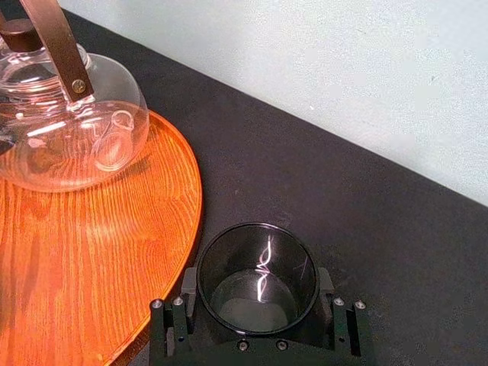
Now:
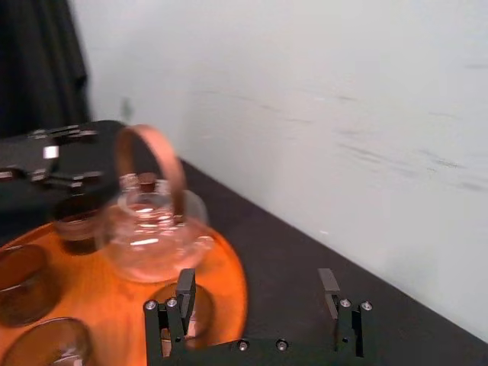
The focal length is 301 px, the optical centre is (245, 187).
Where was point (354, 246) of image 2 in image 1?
[353, 124]
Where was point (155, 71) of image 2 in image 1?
out of view
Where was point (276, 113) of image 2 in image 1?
out of view
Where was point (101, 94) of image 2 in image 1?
out of view
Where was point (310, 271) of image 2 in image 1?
[294, 161]
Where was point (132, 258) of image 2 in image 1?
[26, 157]
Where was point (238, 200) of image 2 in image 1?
[198, 80]
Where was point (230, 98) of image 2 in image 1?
out of view
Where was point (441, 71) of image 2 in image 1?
out of view
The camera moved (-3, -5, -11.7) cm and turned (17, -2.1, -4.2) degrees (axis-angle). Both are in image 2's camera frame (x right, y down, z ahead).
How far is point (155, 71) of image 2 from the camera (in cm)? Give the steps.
Same point in image 1: out of view, so can't triangulate
Estimated depth ~ 66.1 cm
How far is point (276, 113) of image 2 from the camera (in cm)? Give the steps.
Same point in image 1: out of view, so can't triangulate
Estimated depth ~ 46.0 cm
